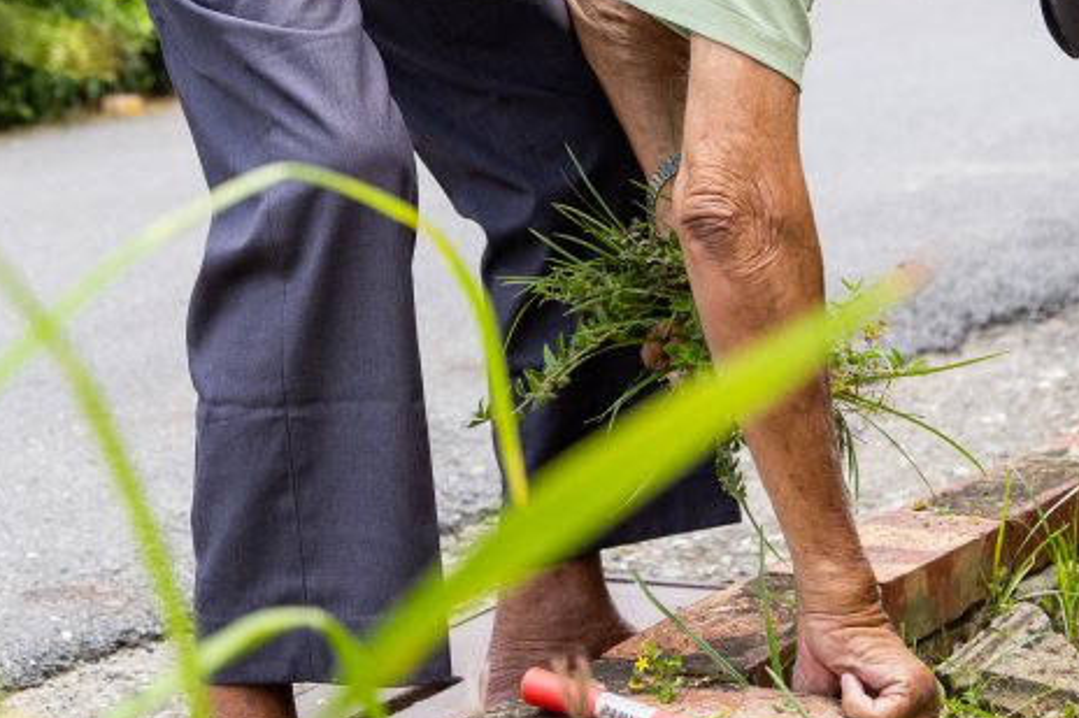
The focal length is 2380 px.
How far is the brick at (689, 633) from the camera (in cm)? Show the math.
Endpoints: (603, 655), (793, 655)
Physical size ≈ 19.8 cm
Size in pixels = 793 - 603 = 190 px
Distance from the camera = focal length * physical size / size in pixels = 2380 * 19.8 / 190 = 248.0 cm
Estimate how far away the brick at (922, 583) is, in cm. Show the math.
Endpoints: (861, 540), (1000, 540)
Physical size ≈ 15.4 cm
Size in pixels = 1000 - 861 = 139 px
Distance from the camera = focal length * physical size / size in pixels = 2380 * 15.4 / 139 = 263.7 cm
